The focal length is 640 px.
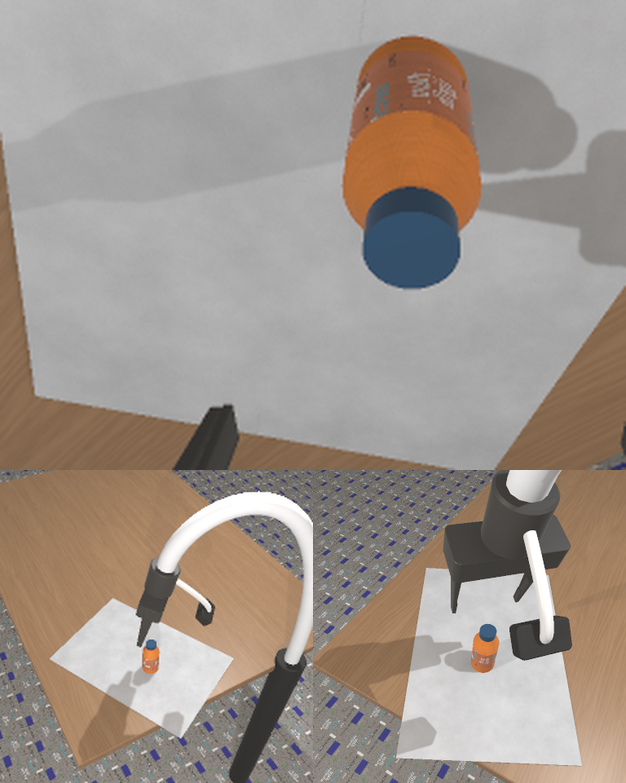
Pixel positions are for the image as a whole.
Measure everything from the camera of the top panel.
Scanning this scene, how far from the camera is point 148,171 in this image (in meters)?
0.326

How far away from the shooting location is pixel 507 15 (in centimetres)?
25.9

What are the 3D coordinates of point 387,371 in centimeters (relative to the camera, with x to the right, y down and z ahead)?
(4.6, 8.5, 39.2)

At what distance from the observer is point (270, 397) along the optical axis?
41.8 centimetres

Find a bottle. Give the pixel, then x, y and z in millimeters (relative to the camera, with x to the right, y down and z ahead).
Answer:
[412, 162], at (32, -22, 202)

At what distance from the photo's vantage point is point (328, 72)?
11.19 inches

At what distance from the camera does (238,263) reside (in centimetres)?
35.4

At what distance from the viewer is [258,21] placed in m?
0.277

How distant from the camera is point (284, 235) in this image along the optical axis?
339mm

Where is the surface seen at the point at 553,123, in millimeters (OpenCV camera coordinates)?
(107, -50, 281)

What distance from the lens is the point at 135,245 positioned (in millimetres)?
355
